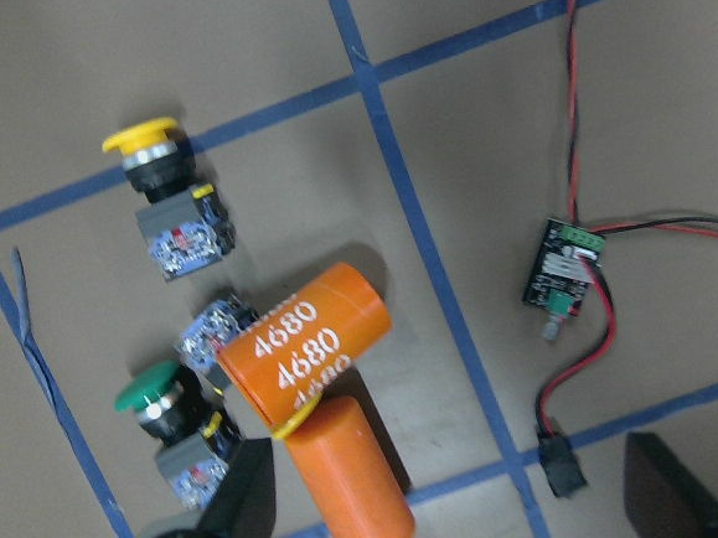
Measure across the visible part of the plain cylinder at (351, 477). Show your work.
True size ≈ 4.4 cm
Edges: (313, 497), (386, 460)
Size in the image = √((386 - 313)² + (497 - 460)²) = 82 px
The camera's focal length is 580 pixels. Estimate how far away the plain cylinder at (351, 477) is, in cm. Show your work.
Distance = focal length · true size / size in the image = 580 · 4.4 / 82 = 31.1 cm
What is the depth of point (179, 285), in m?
0.329
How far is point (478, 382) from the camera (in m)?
0.340
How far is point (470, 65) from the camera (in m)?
0.309
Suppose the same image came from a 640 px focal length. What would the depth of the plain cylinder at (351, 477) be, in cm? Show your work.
Distance = focal length · true size / size in the image = 640 · 4.4 / 82 = 34.3 cm
